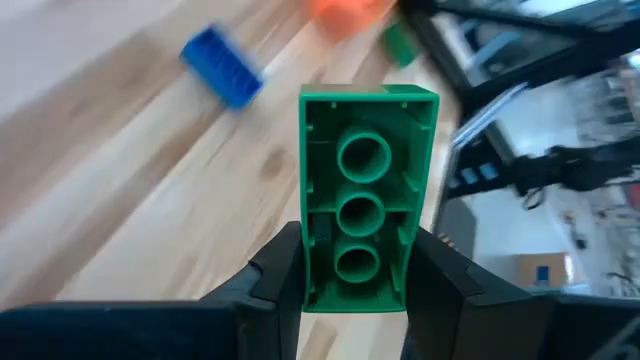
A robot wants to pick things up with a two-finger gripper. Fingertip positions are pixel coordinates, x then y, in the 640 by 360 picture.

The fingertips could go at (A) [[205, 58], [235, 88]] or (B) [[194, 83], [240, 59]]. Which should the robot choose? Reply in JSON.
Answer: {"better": "B", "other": "too_narrow"}

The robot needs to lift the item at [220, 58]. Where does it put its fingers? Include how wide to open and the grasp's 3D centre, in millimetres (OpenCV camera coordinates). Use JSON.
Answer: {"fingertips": [[184, 35], [254, 108]], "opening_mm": 81, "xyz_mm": [-89, -96, 283]}

